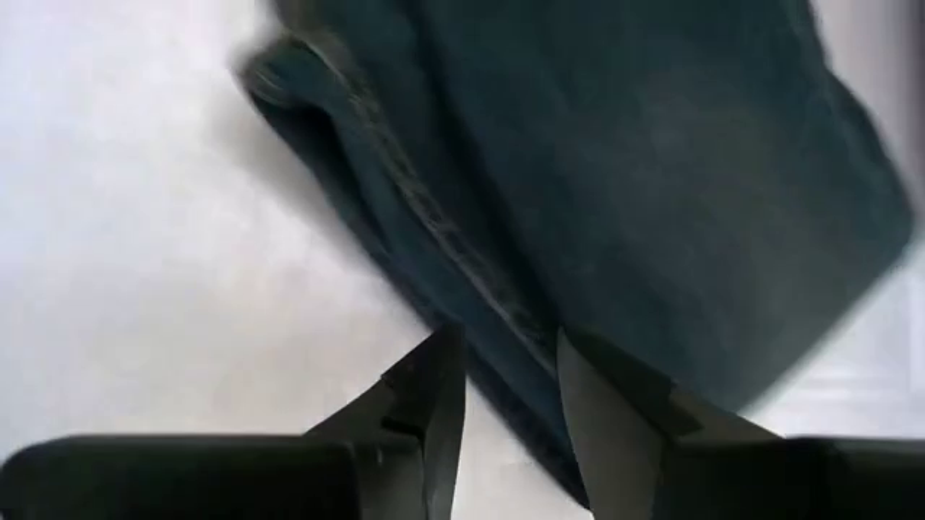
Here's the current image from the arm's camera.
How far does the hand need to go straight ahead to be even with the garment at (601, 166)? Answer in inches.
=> 3.7 inches or so.
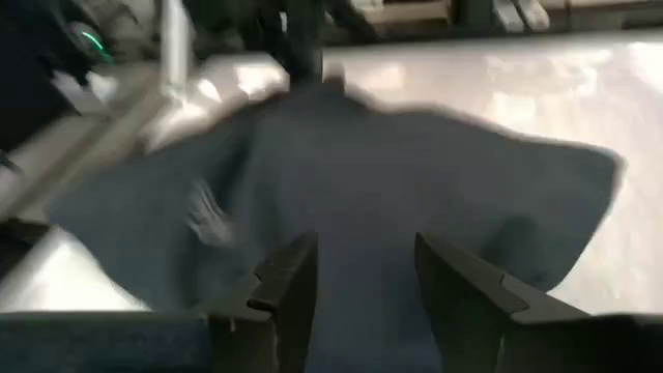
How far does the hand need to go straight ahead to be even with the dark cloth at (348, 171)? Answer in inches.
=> 4.4 inches or so.
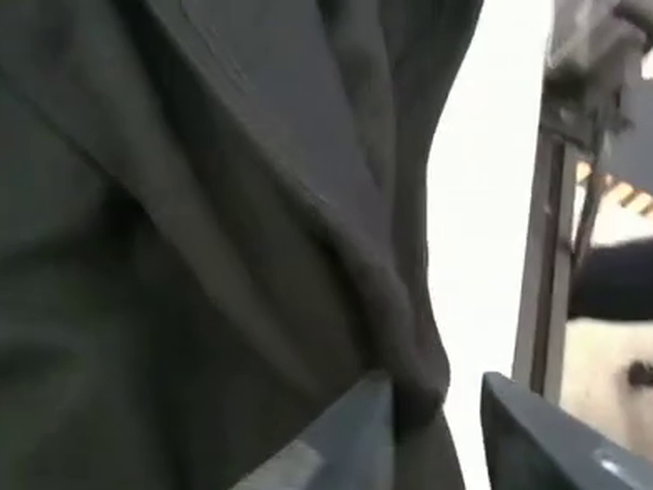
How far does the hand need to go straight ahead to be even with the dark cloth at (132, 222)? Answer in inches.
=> 1.7 inches or so.
